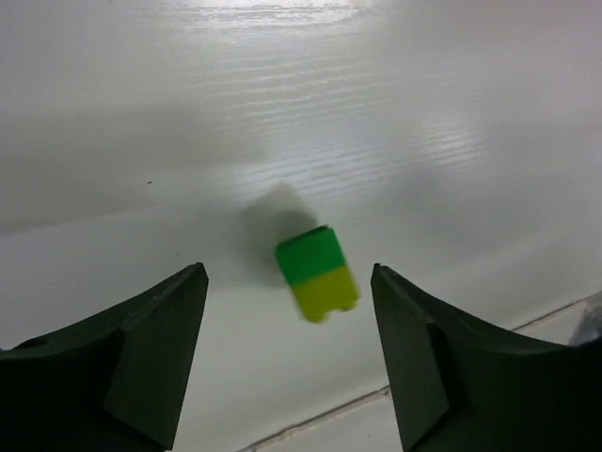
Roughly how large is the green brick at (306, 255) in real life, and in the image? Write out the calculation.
Physical span ≈ 3.3 cm
Edge pixels: (280, 267), (338, 243)
Span in pixels = sqrt((338 - 280)^2 + (267 - 243)^2) = 63 px
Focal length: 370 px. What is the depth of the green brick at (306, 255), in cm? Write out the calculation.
Distance from the camera = focal length * physical span / span in pixels = 370 * 3.3 / 63 = 19.4 cm
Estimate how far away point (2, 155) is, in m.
0.138
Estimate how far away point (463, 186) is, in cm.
25.3
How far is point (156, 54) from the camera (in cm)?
14.4
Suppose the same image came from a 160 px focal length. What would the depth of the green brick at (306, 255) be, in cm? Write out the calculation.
Distance from the camera = focal length * physical span / span in pixels = 160 * 3.3 / 63 = 8.4 cm
